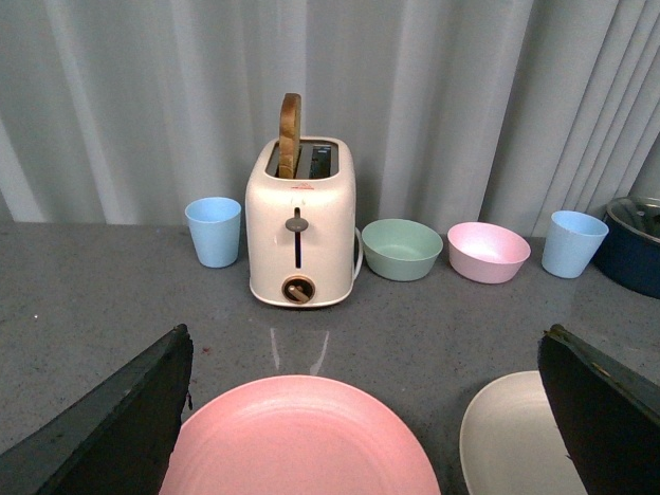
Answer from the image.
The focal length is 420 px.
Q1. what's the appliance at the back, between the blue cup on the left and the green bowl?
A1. a cream toaster

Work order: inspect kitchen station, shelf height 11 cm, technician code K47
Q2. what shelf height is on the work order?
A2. 11 cm

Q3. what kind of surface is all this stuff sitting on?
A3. a dark grey tabletop

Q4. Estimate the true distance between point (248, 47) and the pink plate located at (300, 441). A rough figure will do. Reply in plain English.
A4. Measured in 3D, the distance from point (248, 47) to the pink plate located at (300, 441) is 53 centimetres.

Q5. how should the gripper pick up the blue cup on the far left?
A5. Grip it gently around the sides and keep it upright so it doesn't tip or knock the toaster.

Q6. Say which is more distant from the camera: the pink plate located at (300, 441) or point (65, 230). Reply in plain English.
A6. In this photo, of the pink plate located at (300, 441) and point (65, 230), the more distant one is point (65, 230).

